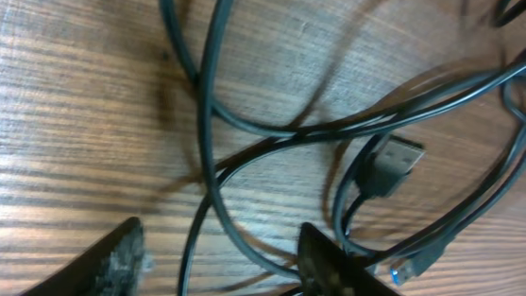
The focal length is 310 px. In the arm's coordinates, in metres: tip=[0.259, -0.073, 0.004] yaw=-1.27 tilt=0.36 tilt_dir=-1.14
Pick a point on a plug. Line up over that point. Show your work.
Plug: pixel (386, 172)
Spot straight below the gripper: (202, 198)
Gap right in the picture ≈ 0.092 m
Gap up in the picture ≈ -0.008 m (as if seen from straight overhead; perspective puts the point's pixel above the landing spot)
Picture right, in the arm's axes = (cos(yaw), sin(yaw)) = (cos(-1.27), sin(-1.27)) = (0.296, -0.955)
Picture up, in the arm's axes = (-sin(yaw), cos(yaw)) = (0.955, 0.296)
Move = gap right × picture right + gap up × picture up = 0.092 × (0.296, -0.955) + (-0.008) × (0.955, 0.296) = (0.020, -0.090) m
New position = tip + move = (0.259, -0.073) + (0.020, -0.090) = (0.279, -0.163) m
Distance to move = √(0.020² + (-0.090)²) = 0.092 m
Lined up before moving (within 0.02 m)? 0.092 ≥ 0.02, so no
